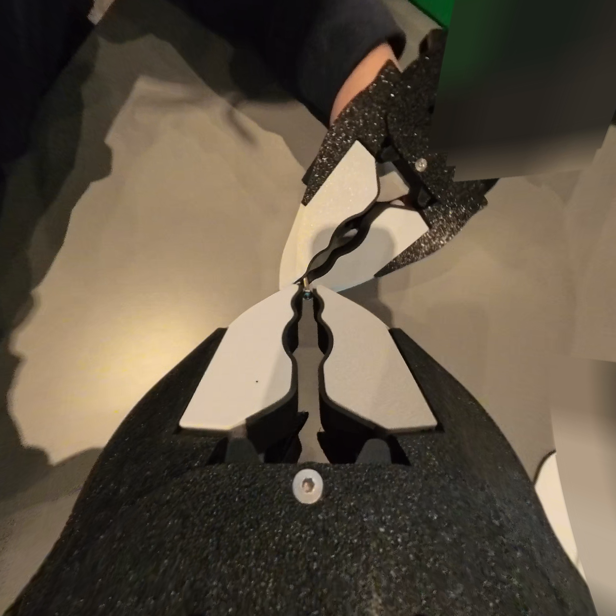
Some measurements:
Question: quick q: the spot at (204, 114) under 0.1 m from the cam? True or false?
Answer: false

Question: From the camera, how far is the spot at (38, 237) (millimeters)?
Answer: 182

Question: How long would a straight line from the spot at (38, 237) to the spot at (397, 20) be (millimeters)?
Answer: 354

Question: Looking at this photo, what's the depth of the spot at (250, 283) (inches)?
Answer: 8.2

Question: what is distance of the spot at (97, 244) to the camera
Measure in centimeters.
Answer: 18.9

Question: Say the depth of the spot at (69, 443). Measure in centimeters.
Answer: 18.2

